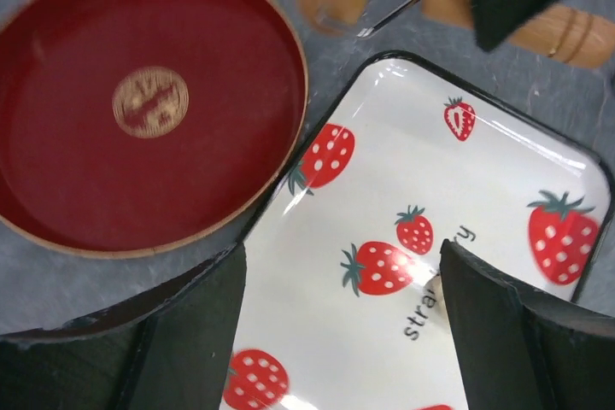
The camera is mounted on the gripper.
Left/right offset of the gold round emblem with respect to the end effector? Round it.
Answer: 19cm to the left to line up with the gold round emblem.
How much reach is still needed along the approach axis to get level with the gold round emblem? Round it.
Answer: 23cm from the fingertips.
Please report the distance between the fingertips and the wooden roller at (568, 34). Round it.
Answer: Around 19cm to the wooden roller at (568, 34).
